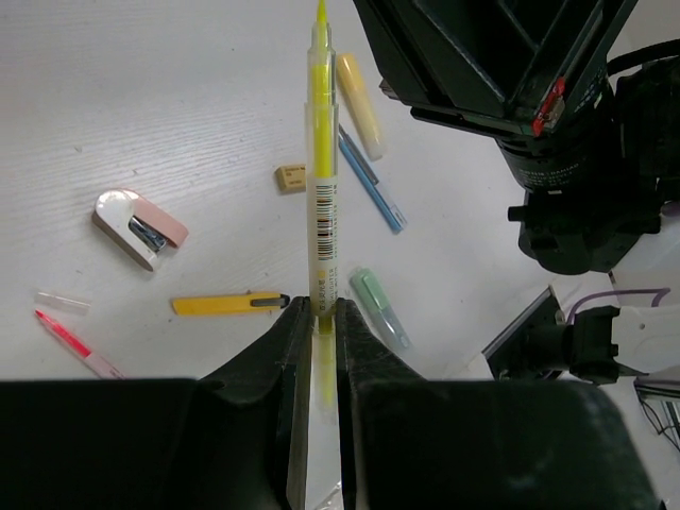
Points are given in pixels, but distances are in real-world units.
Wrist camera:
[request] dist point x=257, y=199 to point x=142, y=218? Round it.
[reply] about 4 inches
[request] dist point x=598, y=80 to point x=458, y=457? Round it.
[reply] about 8 inches
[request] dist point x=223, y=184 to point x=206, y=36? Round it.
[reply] about 6 inches
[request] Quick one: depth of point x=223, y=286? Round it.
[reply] about 14 inches
